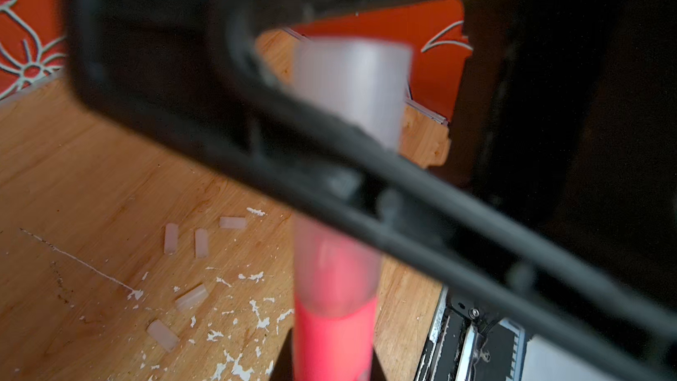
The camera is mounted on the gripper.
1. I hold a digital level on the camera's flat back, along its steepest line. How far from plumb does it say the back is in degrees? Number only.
58
